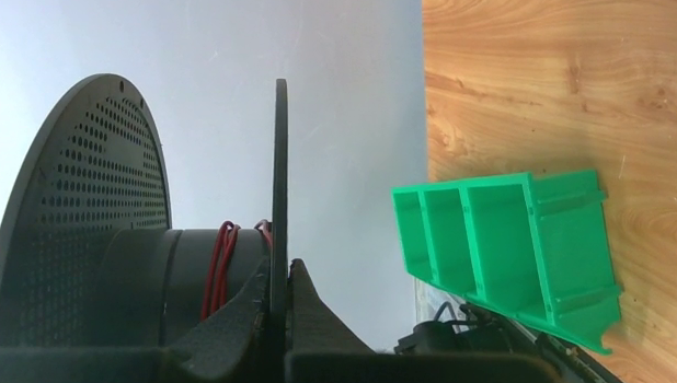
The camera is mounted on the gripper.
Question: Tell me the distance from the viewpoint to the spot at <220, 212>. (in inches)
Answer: Approximately 31.9 in.

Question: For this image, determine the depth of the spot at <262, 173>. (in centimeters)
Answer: It's 80.8 cm away.

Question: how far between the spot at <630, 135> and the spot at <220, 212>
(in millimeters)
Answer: Around 607 mm.

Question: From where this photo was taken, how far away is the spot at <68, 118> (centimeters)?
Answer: Close to 13.0 cm.

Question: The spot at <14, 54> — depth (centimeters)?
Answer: About 65.0 cm from the camera.

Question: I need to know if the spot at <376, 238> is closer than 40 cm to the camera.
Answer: No.

